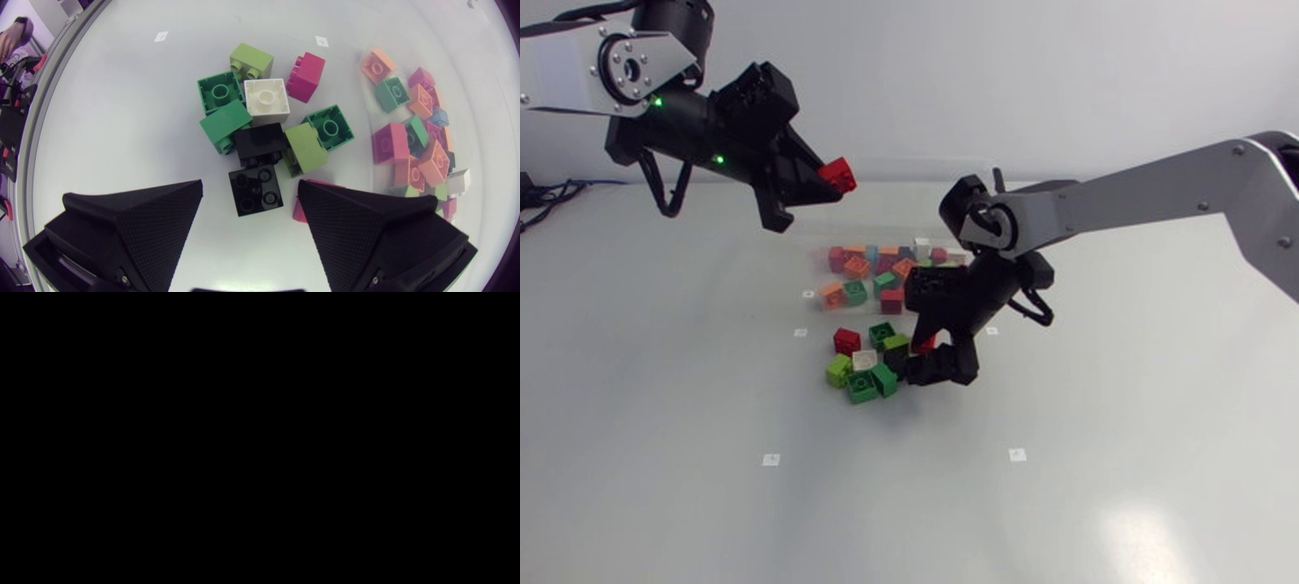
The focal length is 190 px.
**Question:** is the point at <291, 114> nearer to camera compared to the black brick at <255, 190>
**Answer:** No.

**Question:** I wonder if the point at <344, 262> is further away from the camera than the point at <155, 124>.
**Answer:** No.

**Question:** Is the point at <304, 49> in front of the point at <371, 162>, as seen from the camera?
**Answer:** No.

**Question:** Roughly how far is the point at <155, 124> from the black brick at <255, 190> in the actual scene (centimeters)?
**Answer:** 10.7 centimeters.

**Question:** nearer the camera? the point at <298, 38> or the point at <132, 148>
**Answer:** The point at <132, 148>.

